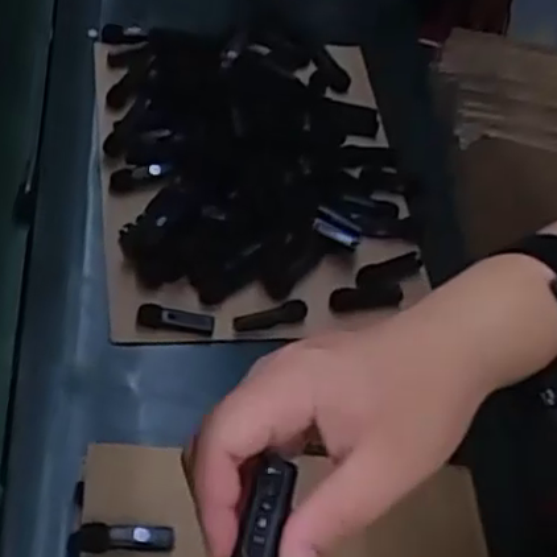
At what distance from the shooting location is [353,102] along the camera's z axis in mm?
832

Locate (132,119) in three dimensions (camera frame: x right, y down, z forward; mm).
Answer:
(-137, -150, 728)

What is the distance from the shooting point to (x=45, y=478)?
594mm

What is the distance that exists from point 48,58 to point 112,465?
0.473 metres

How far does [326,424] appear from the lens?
11.69 inches

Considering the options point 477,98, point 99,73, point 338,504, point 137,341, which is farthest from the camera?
point 477,98

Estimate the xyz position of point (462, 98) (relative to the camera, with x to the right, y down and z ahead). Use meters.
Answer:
(0.212, -0.215, 0.981)

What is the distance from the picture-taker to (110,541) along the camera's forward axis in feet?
1.789

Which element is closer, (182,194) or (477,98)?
(182,194)

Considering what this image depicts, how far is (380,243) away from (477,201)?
0.230 meters

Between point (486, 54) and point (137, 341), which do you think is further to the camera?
point (486, 54)

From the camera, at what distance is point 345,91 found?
2.753 ft

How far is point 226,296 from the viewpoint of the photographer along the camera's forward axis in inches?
27.52

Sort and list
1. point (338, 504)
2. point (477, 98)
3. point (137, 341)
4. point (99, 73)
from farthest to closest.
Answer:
point (477, 98), point (99, 73), point (137, 341), point (338, 504)

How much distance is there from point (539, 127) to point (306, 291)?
0.417m

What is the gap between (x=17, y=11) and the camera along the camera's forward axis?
2.582 feet

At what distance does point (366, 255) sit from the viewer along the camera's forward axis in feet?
2.441

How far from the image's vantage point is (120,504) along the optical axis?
0.557 metres

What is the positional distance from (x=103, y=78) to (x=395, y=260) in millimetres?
345

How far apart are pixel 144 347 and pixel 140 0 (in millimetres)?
460

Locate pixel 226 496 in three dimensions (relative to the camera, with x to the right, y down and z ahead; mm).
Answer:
(-20, 78, 289)

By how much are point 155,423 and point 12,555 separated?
0.145m
